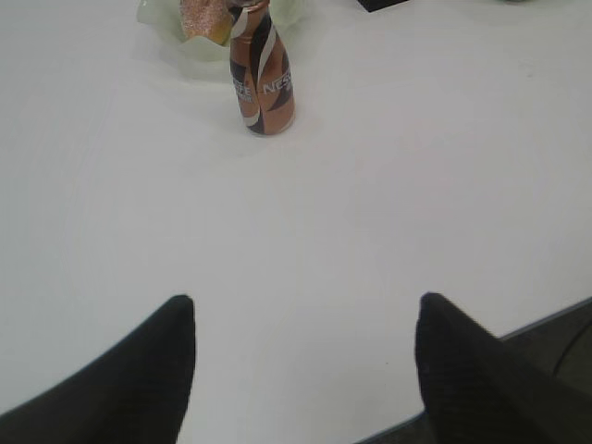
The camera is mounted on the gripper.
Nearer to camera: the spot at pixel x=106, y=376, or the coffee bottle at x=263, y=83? spot at pixel x=106, y=376
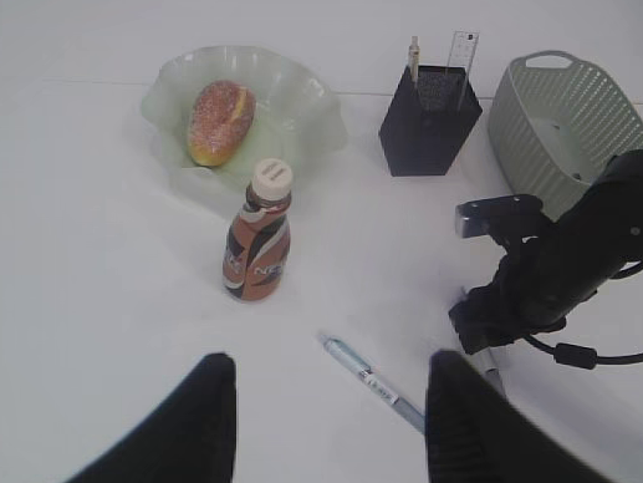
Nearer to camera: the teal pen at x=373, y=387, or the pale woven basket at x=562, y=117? teal pen
